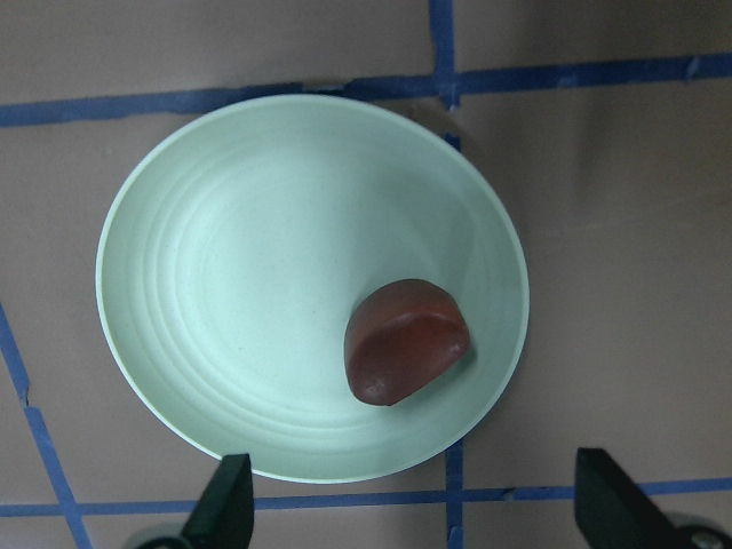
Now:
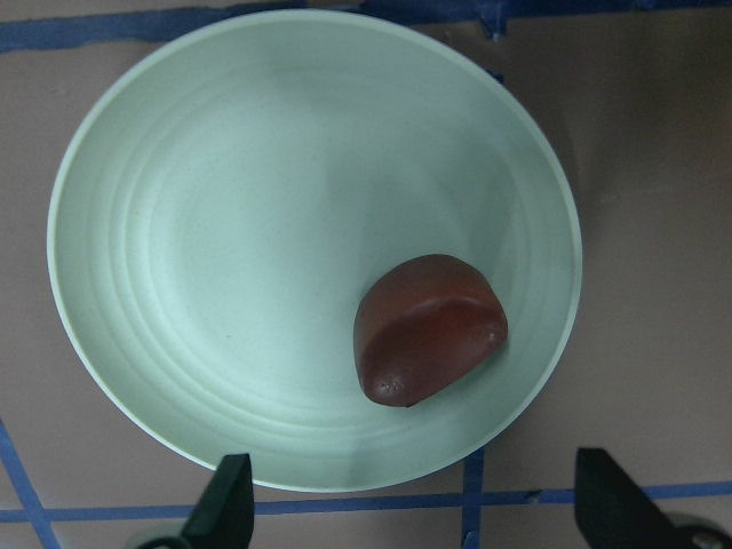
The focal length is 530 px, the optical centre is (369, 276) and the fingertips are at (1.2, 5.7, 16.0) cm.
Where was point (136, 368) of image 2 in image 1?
[163, 375]
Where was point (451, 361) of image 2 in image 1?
[424, 366]
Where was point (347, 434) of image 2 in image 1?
[340, 432]
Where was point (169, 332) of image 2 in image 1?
[191, 344]
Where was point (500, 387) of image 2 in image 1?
[469, 390]
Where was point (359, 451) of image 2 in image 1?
[351, 448]
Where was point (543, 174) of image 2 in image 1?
[492, 214]
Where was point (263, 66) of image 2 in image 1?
[268, 133]
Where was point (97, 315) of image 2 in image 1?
[133, 329]
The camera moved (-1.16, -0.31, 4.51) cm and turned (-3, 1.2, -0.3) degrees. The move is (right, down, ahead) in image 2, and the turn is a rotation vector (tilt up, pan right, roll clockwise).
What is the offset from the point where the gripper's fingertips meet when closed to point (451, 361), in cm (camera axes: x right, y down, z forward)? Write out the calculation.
Same point in image 1: (424, 366)
Lens distortion: small
Without the rotation = (424, 366) rotated by (3, -1.2, 0.3) degrees = (412, 338)
Shift in x = 412 - 451 = -39 px
Pixels from centre = 412 - 369 = 43 px
Depth = (focal length * move right - pixels from centre * move ahead) / shift = (530 * (-1.16) - 43 * 4.51) / (-39) = (-614.8 - 193.93) / (-39) = -808.73 / (-39) = 20.7 cm
Right of the camera = (x - centre x) * depth / focal length = (451 - 369) * 20.7 / 530 = 3.2 cm
Down from the camera = (y - centre y) * depth / focal length = (361 - 276) * 20.7 / 530 = 3.3 cm
From the fingertips = (right, down, depth) - fingertips = (3.2, 3.3, 20.7) - (1.2, 5.7, 16.0) = (2.0, -2.4, 4.7) cm
Between the fingers? no
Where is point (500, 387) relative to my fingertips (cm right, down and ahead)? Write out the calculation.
Same point in image 1: (469, 390)
Lens distortion: small
Without the rotation = (469, 390) rotated by (3, -1.2, 0.3) degrees = (456, 361)
Shift in x = 456 - 500 = -44 px
Pixels from centre = 456 - 369 = 87 px
Depth = (focal length * move right - pixels from centre * move ahead) / shift = (530 * (-1.16) - 87 * 4.51) / (-44) = (-614.8 - 392.37) / (-44) = -1007.17 / (-44) = 22.9 cm
Right of the camera = (x - centre x) * depth / focal length = (500 - 369) * 22.9 / 530 = 5.7 cm
Down from the camera = (y - centre y) * depth / focal length = (387 - 276) * 22.9 / 530 = 4.8 cm
From the fingertips = (right, down, depth) - fingertips = (5.7, 4.8, 22.9) - (1.2, 5.7, 16.0) = (4.5, -0.9, 6.9) cm
Between the fingers? no
